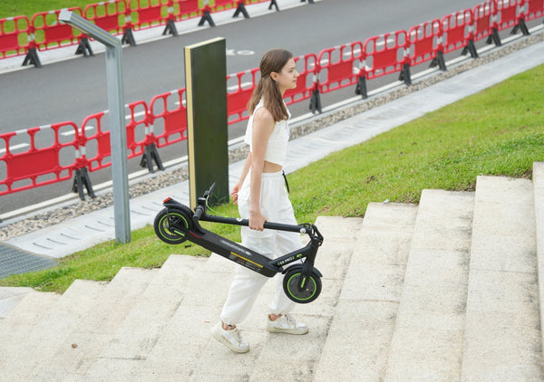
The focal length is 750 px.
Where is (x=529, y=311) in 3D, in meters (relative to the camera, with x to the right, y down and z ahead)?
(1.63, 0.77, 4.78)

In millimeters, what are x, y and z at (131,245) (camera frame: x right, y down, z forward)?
(-1568, 614, 8445)

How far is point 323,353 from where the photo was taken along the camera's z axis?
487cm

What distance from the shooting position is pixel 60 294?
7355 mm

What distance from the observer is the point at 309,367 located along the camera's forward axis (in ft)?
16.0

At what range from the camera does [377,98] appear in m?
15.4

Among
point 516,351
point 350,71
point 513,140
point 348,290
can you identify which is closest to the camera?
point 516,351

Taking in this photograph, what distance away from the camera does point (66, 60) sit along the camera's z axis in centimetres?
1830

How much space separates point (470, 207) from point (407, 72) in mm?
9952

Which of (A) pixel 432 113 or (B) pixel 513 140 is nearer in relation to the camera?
(B) pixel 513 140

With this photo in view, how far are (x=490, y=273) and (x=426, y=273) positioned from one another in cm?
49

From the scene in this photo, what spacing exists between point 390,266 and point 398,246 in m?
0.37

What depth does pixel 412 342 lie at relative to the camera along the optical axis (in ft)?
15.6

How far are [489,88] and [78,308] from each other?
33.3ft

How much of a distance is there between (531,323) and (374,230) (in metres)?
2.15

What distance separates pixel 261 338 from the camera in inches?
210

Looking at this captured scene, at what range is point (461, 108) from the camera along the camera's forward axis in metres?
12.9

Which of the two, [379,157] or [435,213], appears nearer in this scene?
[435,213]

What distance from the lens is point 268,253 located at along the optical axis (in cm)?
494

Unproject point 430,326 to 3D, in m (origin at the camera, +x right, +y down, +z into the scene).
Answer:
(1.03, 0.88, 4.91)

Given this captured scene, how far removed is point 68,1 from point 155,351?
20.5 metres

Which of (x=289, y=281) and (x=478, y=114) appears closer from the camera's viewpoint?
(x=289, y=281)

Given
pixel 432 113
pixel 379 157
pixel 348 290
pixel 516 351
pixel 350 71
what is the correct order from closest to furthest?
1. pixel 516 351
2. pixel 348 290
3. pixel 379 157
4. pixel 432 113
5. pixel 350 71
